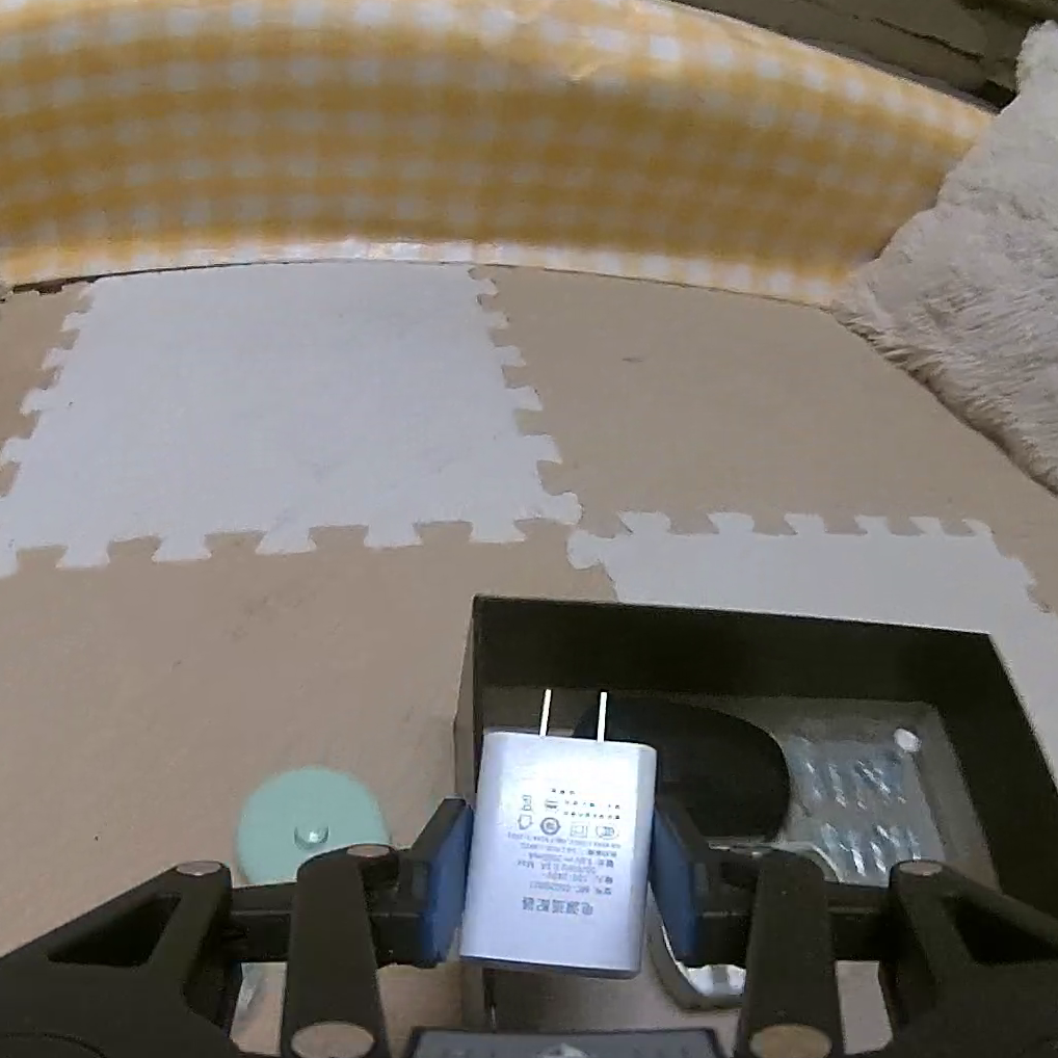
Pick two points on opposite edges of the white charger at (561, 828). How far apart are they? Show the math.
Physical size: about 4.4 cm
Edges: (548, 970), (570, 737)
Apparent size = sqrt((570 - 548)^2 + (970 - 737)^2) = 234 px
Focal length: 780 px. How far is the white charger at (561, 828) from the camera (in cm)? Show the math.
Depth = focal length * physical size / apparent size = 780 * 4.4 / 234 = 14.7 cm
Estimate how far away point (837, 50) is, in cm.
128.0
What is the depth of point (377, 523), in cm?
34.0
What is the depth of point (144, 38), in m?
0.309
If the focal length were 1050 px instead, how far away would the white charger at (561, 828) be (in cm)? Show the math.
Depth = focal length * physical size / apparent size = 1050 * 4.4 / 234 = 19.7 cm
